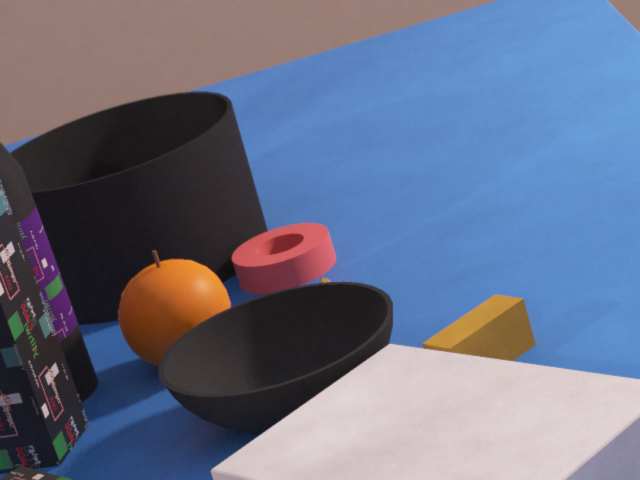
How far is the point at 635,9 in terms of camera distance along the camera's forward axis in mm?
3629

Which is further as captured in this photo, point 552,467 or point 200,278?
point 200,278

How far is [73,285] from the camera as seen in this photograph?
3.926ft

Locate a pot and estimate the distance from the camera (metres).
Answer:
(144, 200), 1.170 metres

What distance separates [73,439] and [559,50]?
61.2 cm

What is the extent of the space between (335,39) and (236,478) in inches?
113.95

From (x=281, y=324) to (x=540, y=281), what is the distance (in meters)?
0.15

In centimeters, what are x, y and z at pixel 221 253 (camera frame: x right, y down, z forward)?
(-6.3, 0.9, 120.5)

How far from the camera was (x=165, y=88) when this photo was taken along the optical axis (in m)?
3.78

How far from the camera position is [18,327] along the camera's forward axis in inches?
39.20

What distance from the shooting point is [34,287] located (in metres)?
1.02

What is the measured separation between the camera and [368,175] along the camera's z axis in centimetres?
132.7

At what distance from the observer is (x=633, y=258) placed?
41.63 inches

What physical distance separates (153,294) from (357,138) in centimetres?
38.6

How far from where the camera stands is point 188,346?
1023 mm

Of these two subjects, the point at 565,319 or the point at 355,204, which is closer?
the point at 565,319

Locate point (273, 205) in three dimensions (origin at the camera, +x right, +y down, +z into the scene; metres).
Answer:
(-0.033, -0.024, 1.324)

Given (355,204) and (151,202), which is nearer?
(151,202)
